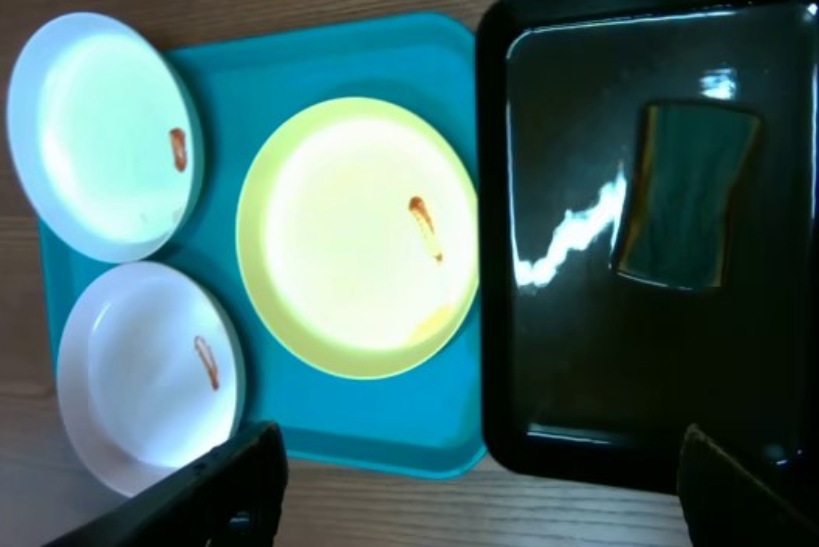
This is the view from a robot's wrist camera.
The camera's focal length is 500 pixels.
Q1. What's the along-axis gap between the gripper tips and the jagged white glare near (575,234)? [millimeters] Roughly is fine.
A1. 214 millimeters.

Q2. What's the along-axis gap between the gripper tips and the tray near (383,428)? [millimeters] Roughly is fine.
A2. 209 millimeters.

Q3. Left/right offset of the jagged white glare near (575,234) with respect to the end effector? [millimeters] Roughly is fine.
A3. Right: 56 millimeters.

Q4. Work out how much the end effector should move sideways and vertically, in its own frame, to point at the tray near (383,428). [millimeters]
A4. Left: 72 millimeters, down: 186 millimeters.

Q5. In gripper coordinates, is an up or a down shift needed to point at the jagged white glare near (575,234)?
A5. Down.

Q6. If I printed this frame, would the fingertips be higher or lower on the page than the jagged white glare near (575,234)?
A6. Lower.

